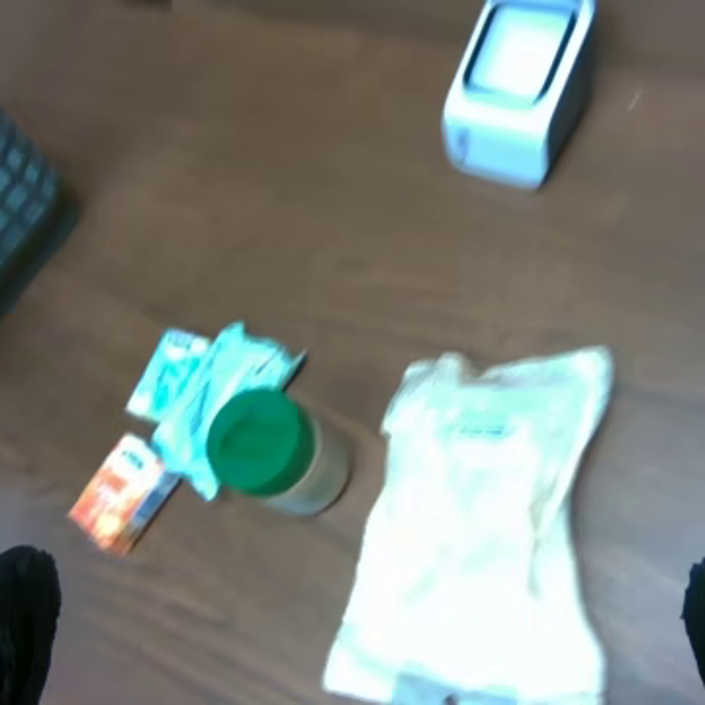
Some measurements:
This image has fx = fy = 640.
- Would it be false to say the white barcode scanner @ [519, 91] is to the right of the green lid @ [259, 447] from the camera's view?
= no
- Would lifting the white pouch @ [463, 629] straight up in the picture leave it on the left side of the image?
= no
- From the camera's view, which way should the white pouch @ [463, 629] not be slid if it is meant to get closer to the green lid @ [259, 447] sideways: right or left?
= right
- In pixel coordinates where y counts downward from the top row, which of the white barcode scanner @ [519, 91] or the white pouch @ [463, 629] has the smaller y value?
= the white barcode scanner
